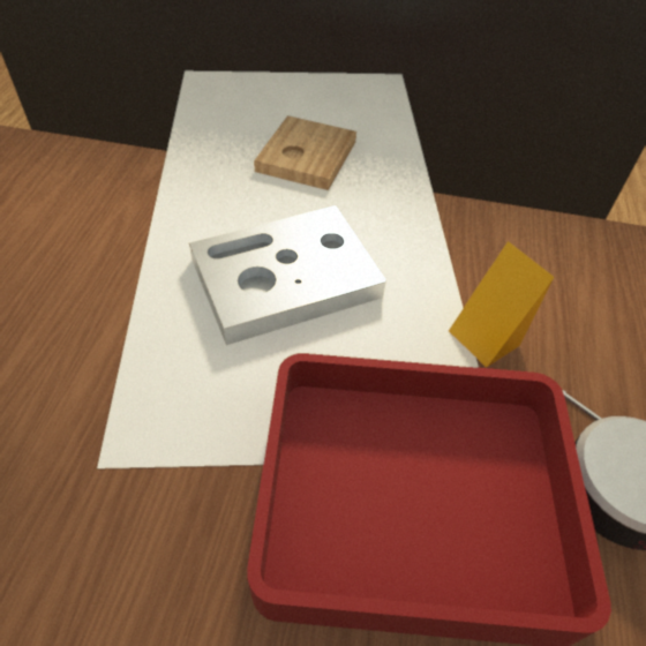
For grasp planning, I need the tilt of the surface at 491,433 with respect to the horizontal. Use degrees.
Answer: Around 0 degrees
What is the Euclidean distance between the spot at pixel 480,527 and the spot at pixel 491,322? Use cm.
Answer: Around 16.2 cm
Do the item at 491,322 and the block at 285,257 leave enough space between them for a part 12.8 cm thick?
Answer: Nope
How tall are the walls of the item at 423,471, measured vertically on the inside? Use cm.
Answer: Around 3.4 cm
